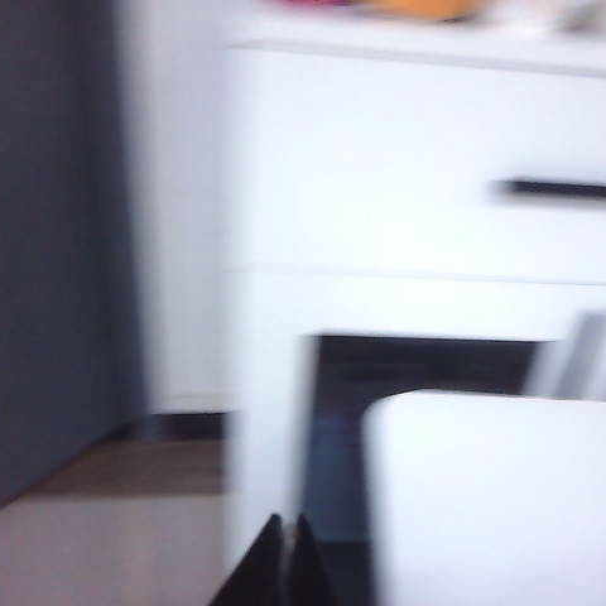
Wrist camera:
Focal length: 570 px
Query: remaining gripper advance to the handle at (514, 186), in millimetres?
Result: 412 millimetres.
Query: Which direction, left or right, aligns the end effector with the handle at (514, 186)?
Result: Right.
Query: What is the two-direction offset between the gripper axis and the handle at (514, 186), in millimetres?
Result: Right 150 millimetres and down 69 millimetres.
